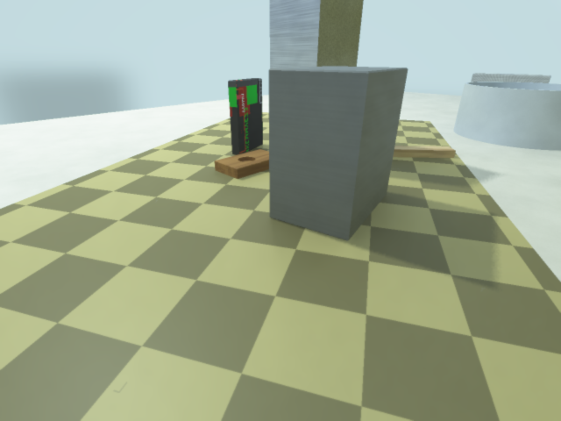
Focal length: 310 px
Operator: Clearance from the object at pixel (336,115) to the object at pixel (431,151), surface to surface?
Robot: 4.2 inches
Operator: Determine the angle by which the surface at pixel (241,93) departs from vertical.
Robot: 0°
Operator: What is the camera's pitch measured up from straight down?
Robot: 64°
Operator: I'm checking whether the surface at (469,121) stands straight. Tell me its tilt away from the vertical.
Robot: 1°
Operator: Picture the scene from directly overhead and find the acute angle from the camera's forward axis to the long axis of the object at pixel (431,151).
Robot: 89°
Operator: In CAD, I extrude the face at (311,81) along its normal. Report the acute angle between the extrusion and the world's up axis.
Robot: 90°
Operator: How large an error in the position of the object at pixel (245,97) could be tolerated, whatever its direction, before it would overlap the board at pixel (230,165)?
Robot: 0.9 inches
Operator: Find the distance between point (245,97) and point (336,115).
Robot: 8.1 inches
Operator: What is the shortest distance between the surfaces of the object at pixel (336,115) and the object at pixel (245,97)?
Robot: 4.6 inches
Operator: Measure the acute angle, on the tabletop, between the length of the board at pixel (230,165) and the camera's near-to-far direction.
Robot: 44°
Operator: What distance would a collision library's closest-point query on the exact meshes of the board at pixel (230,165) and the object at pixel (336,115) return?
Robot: 2.3 inches
